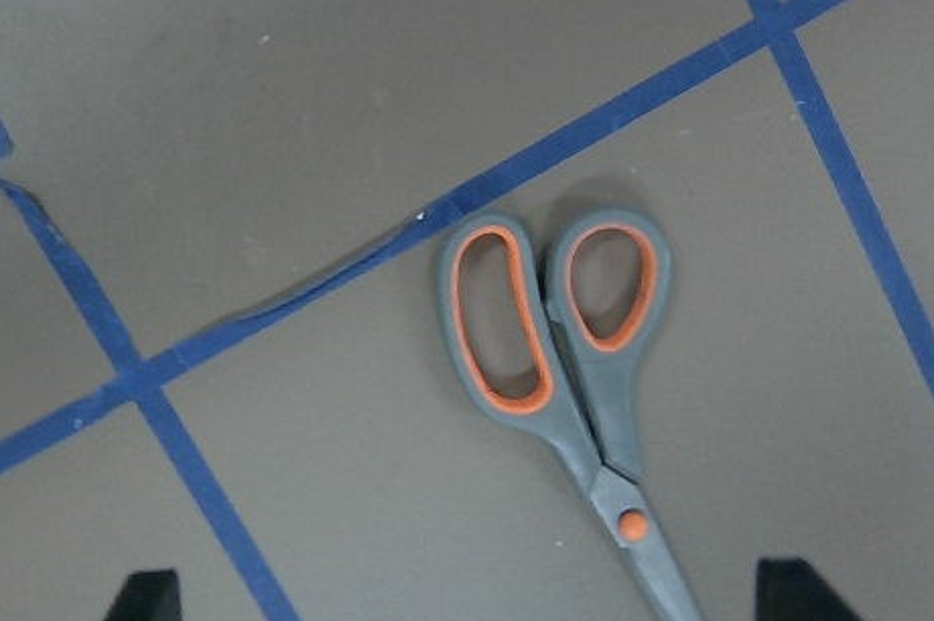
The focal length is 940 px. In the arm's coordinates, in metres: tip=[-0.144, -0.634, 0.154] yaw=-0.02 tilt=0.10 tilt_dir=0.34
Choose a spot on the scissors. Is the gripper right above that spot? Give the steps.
Scissors: at (579, 404)
Spot straight below the gripper: (391, 387)
Gap right in the image ≈ 0.062 m
Gap up in the image ≈ -0.007 m
Image right, in the arm's axes = (cos(yaw), sin(yaw)) = (cos(-0.02), sin(-0.02)) = (1.000, -0.020)
Image up, in the arm's axes = (-sin(yaw), cos(yaw)) = (0.020, 1.000)
Move = gap right * image right + gap up * image up = 0.062 * (1.000, -0.020) + (-0.007) * (0.020, 1.000) = (0.062, -0.008) m
Goal = tip + move = (-0.144, -0.634) + (0.062, -0.008) = (-0.082, -0.642) m
Length of the move = sqrt(0.062^2 + (-0.008)^2) = 0.063 m
Lined up (within 0.02 m)? 0.063 >= 0.02, so no
